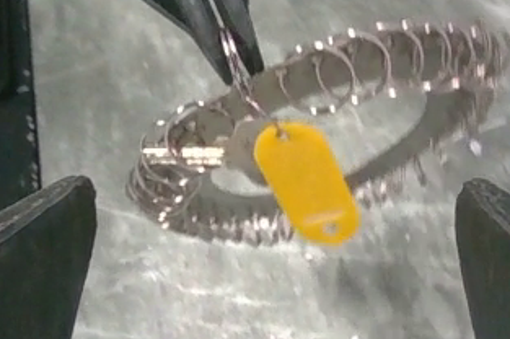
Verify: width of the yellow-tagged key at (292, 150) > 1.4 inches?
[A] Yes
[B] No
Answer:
[B] No
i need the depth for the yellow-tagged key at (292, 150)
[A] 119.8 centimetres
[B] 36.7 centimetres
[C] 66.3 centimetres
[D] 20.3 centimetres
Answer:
[D] 20.3 centimetres
